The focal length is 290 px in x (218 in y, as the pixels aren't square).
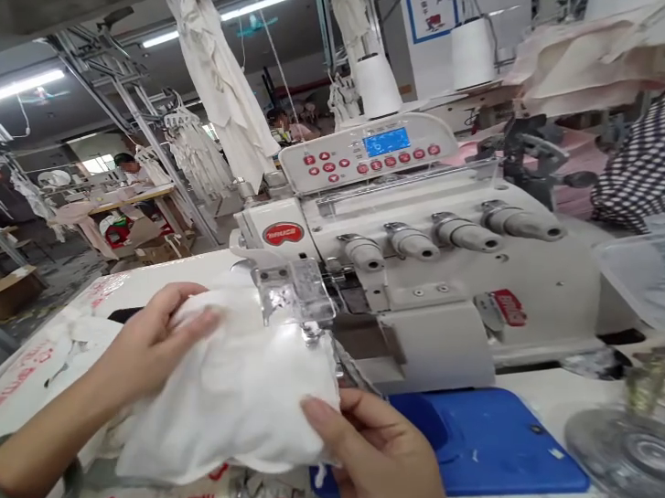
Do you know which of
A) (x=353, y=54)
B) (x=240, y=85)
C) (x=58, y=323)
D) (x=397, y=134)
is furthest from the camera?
(x=353, y=54)

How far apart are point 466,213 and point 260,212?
0.499ft

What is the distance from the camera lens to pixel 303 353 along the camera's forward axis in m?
0.241

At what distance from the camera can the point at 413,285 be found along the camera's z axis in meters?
0.269

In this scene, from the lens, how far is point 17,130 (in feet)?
5.645

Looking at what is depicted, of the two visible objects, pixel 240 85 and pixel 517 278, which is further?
pixel 240 85

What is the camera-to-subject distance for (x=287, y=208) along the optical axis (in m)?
0.222

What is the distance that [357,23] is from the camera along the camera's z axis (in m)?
1.414

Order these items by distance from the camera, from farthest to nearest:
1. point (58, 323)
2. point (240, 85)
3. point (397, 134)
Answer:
point (240, 85) > point (58, 323) > point (397, 134)

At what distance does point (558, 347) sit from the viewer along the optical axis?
0.332m

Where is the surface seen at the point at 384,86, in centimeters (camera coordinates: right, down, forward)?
(7.4, -31.1, 40.3)

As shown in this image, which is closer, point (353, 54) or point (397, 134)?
point (397, 134)

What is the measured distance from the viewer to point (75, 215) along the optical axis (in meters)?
1.887

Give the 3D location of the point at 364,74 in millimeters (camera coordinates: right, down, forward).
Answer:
(47, -333, 392)

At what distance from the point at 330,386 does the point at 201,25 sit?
3.772 ft

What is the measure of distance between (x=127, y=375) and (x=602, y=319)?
38.3 centimetres

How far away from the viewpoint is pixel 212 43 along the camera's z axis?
0.692m

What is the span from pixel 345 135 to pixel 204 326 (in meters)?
0.254

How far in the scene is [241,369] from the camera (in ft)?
0.758

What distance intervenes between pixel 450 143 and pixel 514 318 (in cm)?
20.6

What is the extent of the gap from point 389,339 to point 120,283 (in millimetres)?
624

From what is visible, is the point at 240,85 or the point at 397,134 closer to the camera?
the point at 397,134

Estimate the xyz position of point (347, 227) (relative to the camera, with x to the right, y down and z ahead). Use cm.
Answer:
(0.9, -2.4, 24.0)
